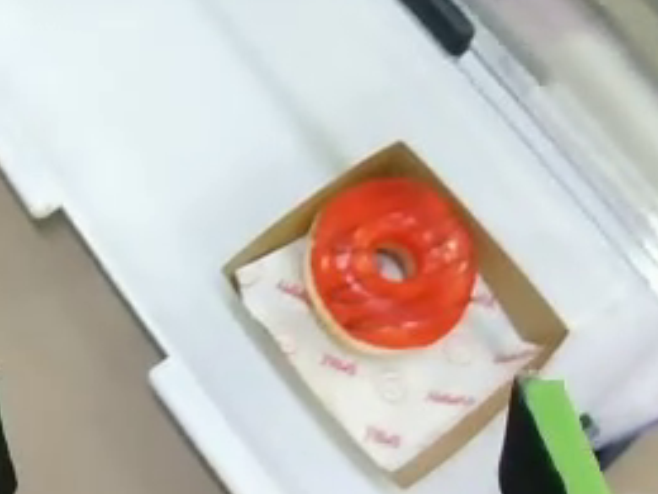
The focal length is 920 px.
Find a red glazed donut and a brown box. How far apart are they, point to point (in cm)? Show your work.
Red glazed donut: at (383, 226), depth ≈ 46.9 cm
Brown box: at (530, 315), depth ≈ 47.6 cm
Gap in the image plane ≈ 9.8 cm
Depth gap = 47.6 - 46.9 = 0.7 cm
Total distance = √(gap in the image plane² + depth gap²) = √(9.8² + 0.7²) = 9.8 cm
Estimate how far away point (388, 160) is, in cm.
49.5
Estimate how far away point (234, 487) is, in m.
0.42
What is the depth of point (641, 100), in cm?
35.7
